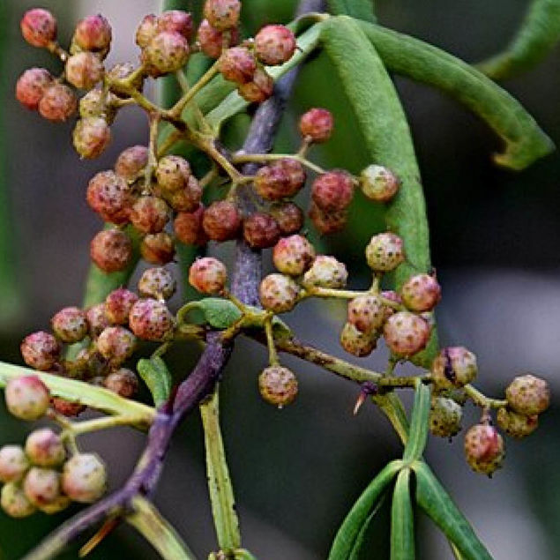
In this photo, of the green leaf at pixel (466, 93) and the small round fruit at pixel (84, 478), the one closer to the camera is the small round fruit.
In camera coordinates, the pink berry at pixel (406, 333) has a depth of 21.3 cm.
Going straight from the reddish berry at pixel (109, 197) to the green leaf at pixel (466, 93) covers 5.3 cm.
